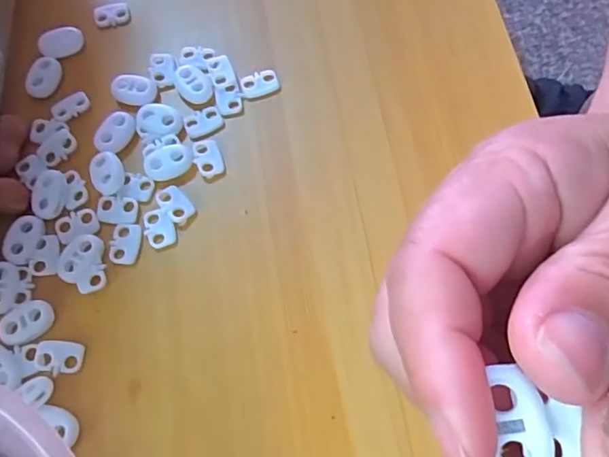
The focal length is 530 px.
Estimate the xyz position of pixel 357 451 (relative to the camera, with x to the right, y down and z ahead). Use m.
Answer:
(0.020, 0.085, 0.202)

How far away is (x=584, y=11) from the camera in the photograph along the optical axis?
0.94 metres

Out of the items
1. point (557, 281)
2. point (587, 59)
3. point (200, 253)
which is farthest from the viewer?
point (587, 59)

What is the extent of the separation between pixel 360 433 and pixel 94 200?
6.04 inches

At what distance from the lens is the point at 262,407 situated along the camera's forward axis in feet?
0.69

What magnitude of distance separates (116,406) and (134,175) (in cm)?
10.1

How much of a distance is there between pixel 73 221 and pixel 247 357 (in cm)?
10.1

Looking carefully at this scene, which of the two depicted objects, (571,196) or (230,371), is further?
(230,371)

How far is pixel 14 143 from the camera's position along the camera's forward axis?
24.9 centimetres

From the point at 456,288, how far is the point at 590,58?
3.172 ft

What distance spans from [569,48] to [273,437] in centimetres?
93.4

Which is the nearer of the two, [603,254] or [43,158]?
[603,254]

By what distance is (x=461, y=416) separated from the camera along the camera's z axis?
0.308ft

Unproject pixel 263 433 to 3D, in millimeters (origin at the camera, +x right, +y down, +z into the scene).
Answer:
(-16, 79, 206)

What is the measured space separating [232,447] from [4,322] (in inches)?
4.25

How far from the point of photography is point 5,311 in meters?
0.23

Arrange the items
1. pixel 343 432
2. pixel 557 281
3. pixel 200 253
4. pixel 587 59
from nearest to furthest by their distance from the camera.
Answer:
pixel 557 281
pixel 343 432
pixel 200 253
pixel 587 59

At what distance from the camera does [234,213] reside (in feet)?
0.79

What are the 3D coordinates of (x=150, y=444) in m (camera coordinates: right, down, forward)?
(-0.060, 0.084, 0.207)

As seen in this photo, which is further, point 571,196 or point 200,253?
point 200,253

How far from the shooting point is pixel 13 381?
213 millimetres

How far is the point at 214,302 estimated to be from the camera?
0.733 feet

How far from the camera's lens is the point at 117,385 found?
0.706 feet
